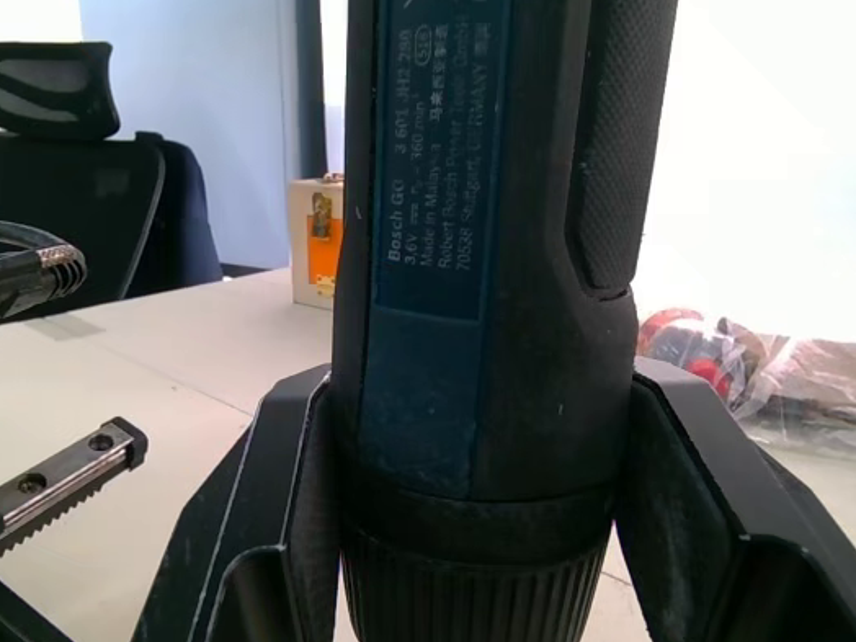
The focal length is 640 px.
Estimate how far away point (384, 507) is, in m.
0.077
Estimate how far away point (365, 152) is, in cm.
6.8
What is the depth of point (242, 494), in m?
0.065
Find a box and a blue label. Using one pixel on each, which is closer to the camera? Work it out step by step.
Box: pixel (314, 203), depth ≈ 67.4 cm
Blue label: pixel (445, 18), depth ≈ 6.1 cm
Compare the depths: 6.1 < 67.4
Closer: blue label
